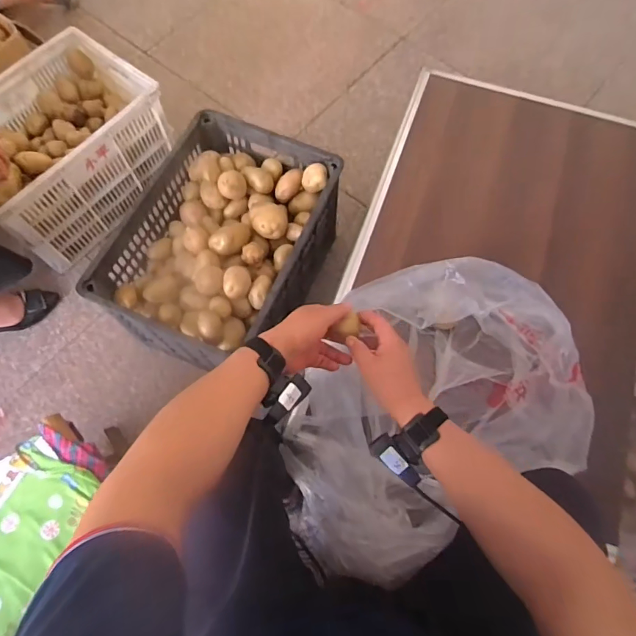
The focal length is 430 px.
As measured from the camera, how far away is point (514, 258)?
861 millimetres

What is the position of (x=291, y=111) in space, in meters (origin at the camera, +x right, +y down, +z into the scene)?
(-0.081, -0.624, 1.305)

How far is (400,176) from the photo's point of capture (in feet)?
2.990

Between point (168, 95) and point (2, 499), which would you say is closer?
point (2, 499)

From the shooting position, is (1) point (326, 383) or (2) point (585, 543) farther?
(1) point (326, 383)

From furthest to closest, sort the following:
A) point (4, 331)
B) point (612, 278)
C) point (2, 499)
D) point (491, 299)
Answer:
point (4, 331), point (612, 278), point (2, 499), point (491, 299)

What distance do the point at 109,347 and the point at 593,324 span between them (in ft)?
3.424

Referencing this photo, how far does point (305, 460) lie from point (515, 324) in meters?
0.412

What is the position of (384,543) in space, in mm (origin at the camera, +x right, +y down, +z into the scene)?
(94, 318, 610)

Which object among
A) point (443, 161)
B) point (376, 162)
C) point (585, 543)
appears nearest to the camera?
point (585, 543)

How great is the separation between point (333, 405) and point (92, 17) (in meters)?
1.572

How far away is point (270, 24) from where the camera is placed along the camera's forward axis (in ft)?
4.781

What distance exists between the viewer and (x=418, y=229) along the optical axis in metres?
0.861

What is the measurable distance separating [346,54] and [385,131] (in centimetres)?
34.5

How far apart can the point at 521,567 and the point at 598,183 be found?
2.519 ft

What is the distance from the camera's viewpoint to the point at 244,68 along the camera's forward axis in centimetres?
137.4

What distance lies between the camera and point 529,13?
5.132ft

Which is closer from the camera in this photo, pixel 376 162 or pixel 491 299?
pixel 491 299

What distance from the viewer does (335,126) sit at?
1290 millimetres

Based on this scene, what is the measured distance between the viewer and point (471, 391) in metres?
0.737

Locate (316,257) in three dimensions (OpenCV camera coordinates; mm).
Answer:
(-3, -149, 1063)

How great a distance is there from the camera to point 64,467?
0.726 metres

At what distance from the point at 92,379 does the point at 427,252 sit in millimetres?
808
